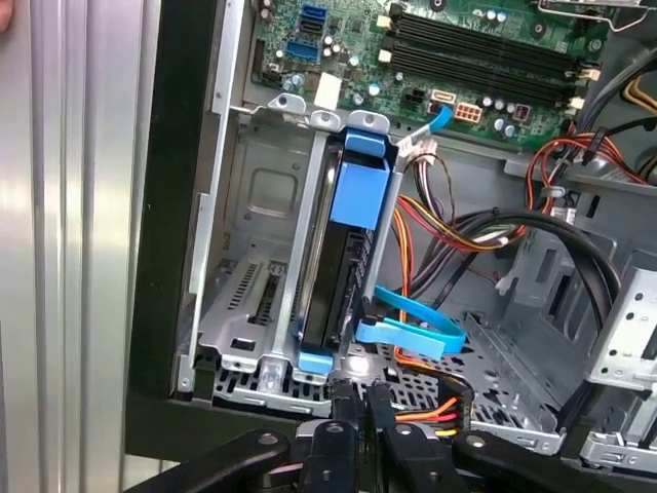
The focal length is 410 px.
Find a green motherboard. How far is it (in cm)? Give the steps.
Position in the image: (347, 31)
Endpoints: (259, 26), (585, 86)
Apparent size = √((585 − 259)² + (86 − 26)²) = 331 px
True size ≈ 24.0 cm
Depth = focal length × true size / apparent size = 410 × 24.0 / 331 = 29.7 cm
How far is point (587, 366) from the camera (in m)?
0.204
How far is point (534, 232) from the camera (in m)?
0.289
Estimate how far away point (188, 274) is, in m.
0.174
